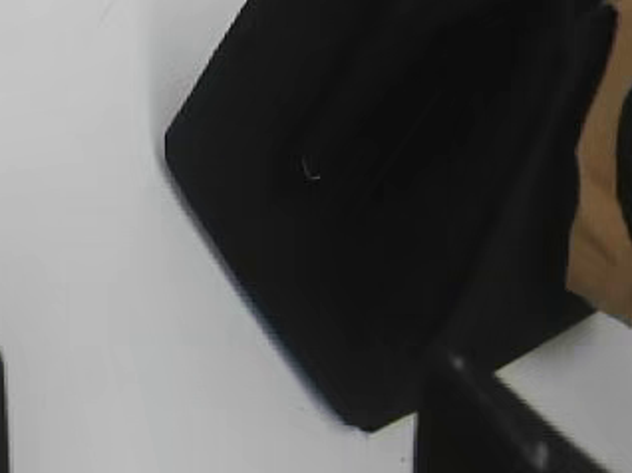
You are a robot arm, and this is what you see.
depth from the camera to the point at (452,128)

12.6in

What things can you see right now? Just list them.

A black angular object, a tan piece, a white surface, and blurry dark shapes at the edges.

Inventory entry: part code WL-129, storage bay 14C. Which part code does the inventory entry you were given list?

WL-129

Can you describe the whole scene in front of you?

A large, dark, flat-looking object with angled corners lies on a plain white surface. A tan or brown piece shows at the right edge, and a blurry dark shape, perhaps part of my gripper, comes in at the bottom. There is also a sliver of something dark at the left edge.

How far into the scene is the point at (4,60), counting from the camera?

18.1in

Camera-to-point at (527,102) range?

11.8in

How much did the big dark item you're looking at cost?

I can't tell its price from the image.

